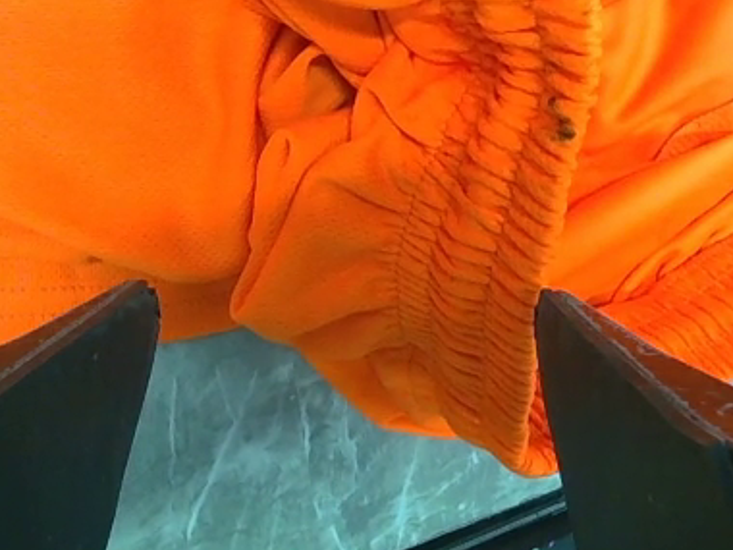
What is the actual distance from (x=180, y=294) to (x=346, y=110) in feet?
0.232

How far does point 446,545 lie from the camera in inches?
10.92

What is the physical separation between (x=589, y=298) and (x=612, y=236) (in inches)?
1.03

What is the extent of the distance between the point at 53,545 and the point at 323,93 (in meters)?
0.125

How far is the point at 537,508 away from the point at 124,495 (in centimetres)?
15.4

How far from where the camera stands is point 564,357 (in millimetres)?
128

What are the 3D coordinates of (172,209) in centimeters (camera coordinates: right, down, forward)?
(-5.0, -1.7, 19.6)

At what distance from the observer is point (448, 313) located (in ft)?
0.604

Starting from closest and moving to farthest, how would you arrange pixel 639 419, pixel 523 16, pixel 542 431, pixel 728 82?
pixel 639 419 < pixel 523 16 < pixel 542 431 < pixel 728 82

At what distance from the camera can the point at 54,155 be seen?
0.608ft

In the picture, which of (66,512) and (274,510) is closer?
(66,512)

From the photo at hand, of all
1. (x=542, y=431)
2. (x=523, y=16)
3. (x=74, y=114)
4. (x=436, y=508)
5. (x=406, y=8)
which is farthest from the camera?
(x=436, y=508)

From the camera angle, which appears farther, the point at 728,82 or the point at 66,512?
the point at 728,82

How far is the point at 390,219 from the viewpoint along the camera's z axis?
7.30 inches

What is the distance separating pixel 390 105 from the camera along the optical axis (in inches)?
7.07

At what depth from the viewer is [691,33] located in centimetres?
24.5

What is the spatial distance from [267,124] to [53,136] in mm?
53

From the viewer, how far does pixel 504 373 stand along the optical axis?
18.3cm

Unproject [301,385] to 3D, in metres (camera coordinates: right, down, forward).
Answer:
(-0.021, 0.035, 0.246)

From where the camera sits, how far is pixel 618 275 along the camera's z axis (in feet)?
0.853

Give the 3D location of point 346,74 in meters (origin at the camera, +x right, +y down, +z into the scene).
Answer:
(-0.005, -0.050, 0.187)

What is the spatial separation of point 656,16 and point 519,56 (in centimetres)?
13.3

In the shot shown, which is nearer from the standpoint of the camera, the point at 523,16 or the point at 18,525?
the point at 18,525
